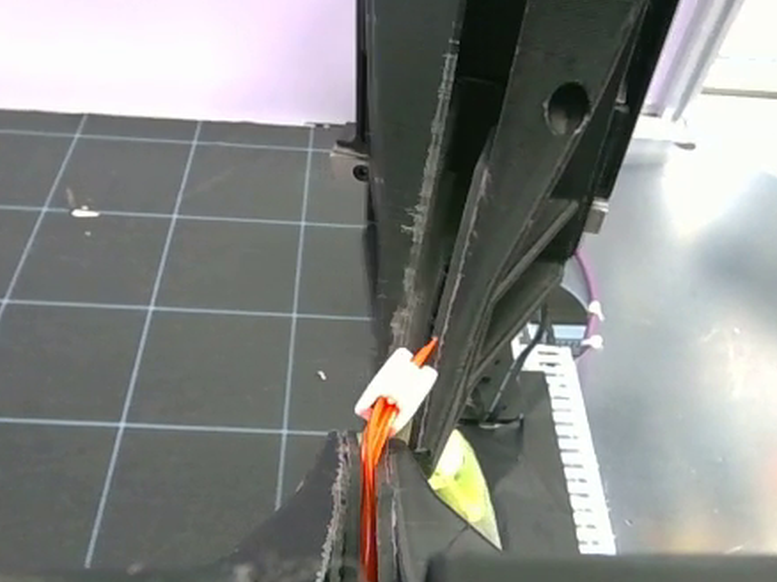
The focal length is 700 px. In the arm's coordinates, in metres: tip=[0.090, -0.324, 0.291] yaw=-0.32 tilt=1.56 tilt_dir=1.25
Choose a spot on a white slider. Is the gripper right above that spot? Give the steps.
White slider: at (394, 389)
Spot straight below the gripper: (367, 450)
Error right in the image ≈ 0.004 m
Error up in the image ≈ 0.003 m
Image right, in the arm's axes = (cos(yaw), sin(yaw)) = (cos(-0.32), sin(-0.32)) = (0.949, -0.315)
Image up, in the arm's axes = (-sin(yaw), cos(yaw)) = (0.315, 0.949)
Move = error right × image right + error up × image up = 0.004 × (0.949, -0.315) + 0.003 × (0.315, 0.949) = (0.005, 0.002) m
Target = tip + move = (0.090, -0.324) + (0.005, 0.002) = (0.095, -0.322) m
Length of the move = √(0.005² + 0.002²) = 0.005 m
Lined up (within 0.02 m)? 0.005 < 0.02, so yes
